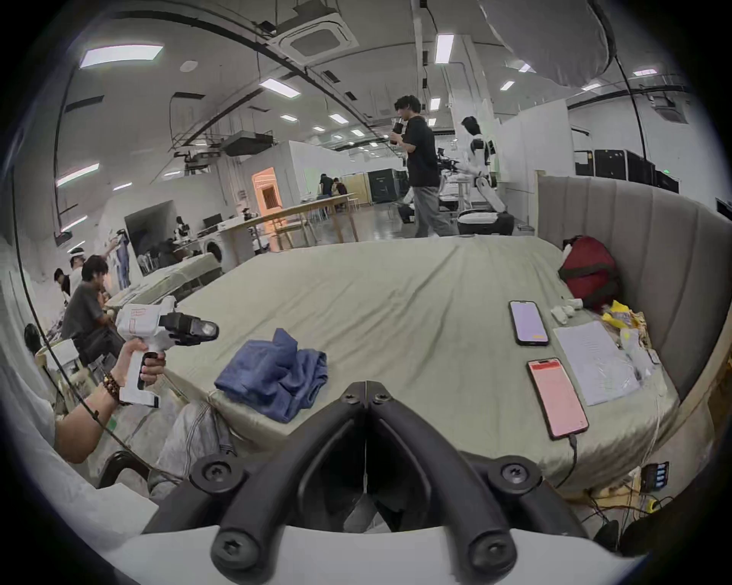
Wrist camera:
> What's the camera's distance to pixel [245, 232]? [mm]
2825
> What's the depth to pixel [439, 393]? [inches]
12.9
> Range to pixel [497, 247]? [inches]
34.3
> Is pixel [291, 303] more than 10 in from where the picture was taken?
yes
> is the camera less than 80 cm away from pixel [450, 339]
yes
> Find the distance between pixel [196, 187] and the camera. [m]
5.422
